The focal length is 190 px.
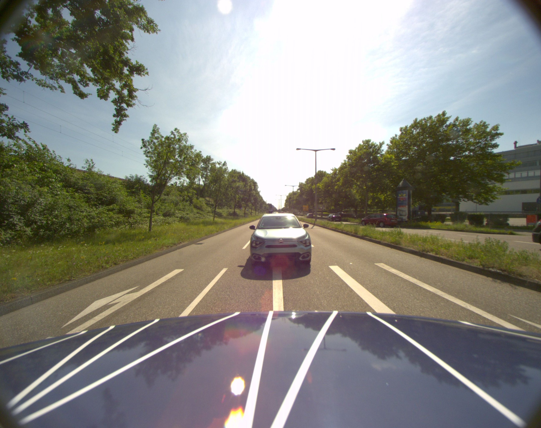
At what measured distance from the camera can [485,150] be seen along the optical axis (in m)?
24.7

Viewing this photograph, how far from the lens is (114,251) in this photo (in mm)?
7970

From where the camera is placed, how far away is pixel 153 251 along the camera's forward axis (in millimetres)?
7911

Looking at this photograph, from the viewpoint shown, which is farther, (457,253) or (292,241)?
(457,253)

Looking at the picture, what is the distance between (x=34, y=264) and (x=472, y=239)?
2031cm

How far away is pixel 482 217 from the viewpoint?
73.2ft

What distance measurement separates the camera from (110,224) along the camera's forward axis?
41.3 ft

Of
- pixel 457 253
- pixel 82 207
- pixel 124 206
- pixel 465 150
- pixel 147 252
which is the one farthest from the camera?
pixel 465 150

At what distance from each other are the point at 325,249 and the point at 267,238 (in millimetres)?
4038

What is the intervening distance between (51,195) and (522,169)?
12676 centimetres

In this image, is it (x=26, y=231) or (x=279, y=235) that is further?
(x=26, y=231)

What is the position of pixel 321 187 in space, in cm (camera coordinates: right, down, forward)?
(1127, -640, 4315)

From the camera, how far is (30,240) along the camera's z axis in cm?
854

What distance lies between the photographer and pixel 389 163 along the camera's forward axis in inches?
1001

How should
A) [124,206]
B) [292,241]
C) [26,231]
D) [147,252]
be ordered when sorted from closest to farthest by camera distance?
[292,241] < [147,252] < [26,231] < [124,206]

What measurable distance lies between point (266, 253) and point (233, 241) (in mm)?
7159

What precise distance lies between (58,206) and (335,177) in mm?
41812

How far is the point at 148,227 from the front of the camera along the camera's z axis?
595 inches

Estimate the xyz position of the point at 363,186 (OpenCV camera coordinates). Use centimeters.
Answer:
(1577, -504, 3250)

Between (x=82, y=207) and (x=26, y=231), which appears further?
(x=82, y=207)

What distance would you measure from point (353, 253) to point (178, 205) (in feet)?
77.5

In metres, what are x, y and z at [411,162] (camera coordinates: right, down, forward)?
(19.99, -7.64, 27.14)

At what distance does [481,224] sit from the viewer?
74.2 ft
